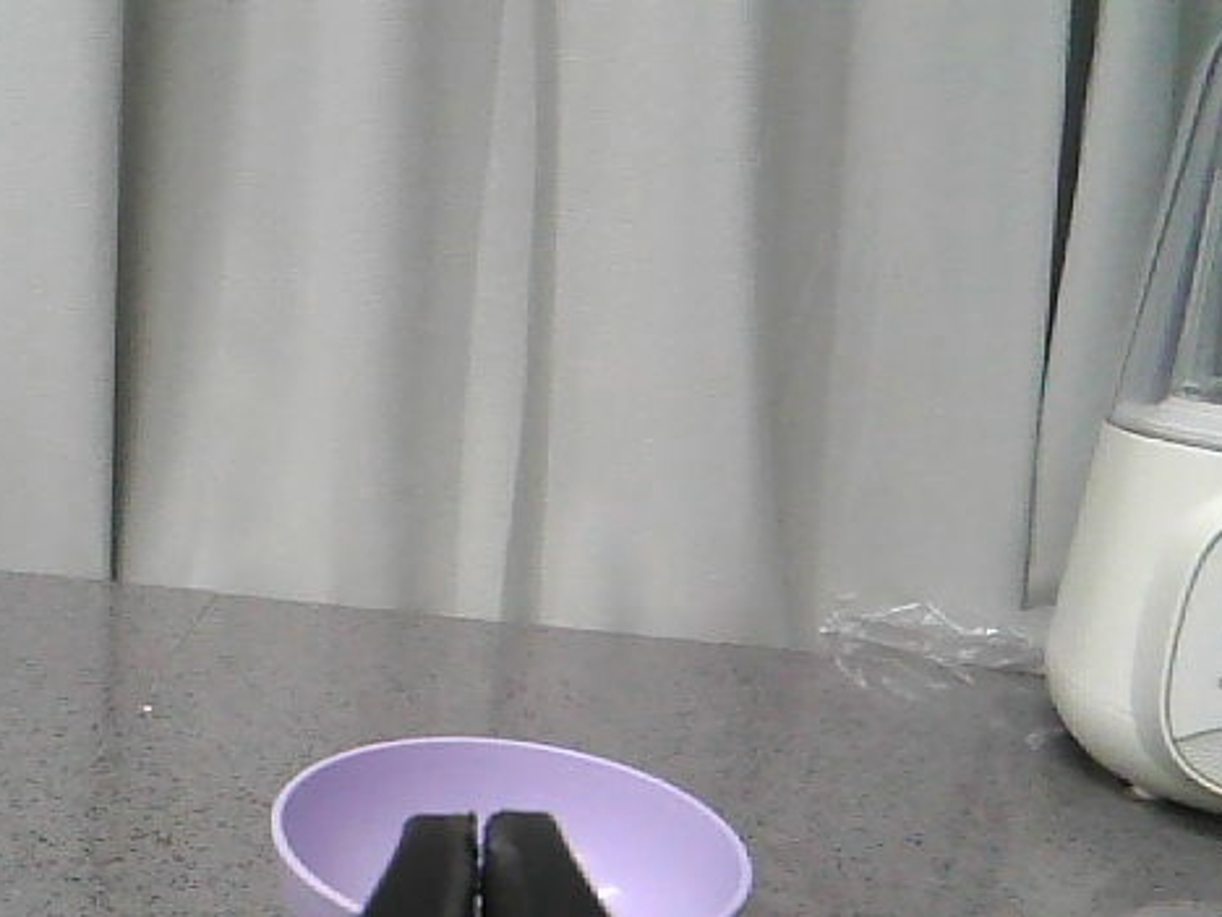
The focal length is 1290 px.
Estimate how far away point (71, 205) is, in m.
0.724
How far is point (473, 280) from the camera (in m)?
0.766
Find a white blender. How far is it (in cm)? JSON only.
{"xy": [1210, 471], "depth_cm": 54.9}
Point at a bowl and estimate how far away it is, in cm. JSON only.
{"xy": [633, 847], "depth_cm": 40.8}
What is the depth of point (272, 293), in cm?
76.8
